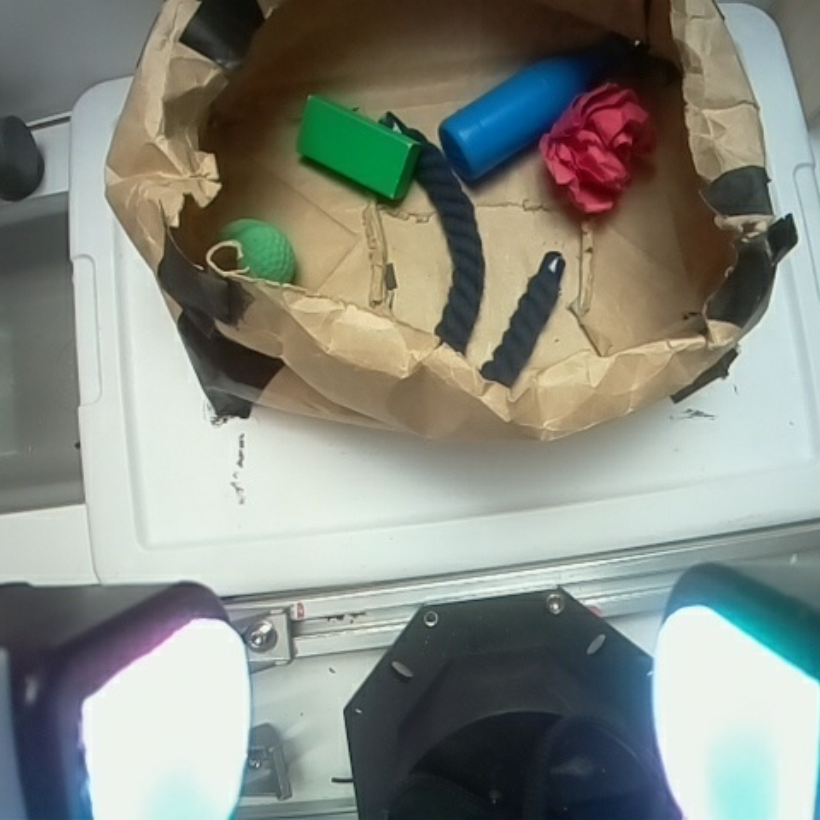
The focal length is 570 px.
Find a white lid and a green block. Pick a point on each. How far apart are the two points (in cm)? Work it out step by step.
White lid: at (479, 480), depth: about 30.1 cm
Green block: at (359, 146), depth: about 28.9 cm
Offset in the image plane: about 18.6 cm
Depth offset = 30.1 - 28.9 = 1.2 cm
Total distance = sqrt(offset in the image plane^2 + depth offset^2) = sqrt(18.6^2 + 1.2^2) = 18.6 cm
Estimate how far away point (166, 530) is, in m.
0.303
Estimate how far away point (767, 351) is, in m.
0.305
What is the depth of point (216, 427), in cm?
30.6
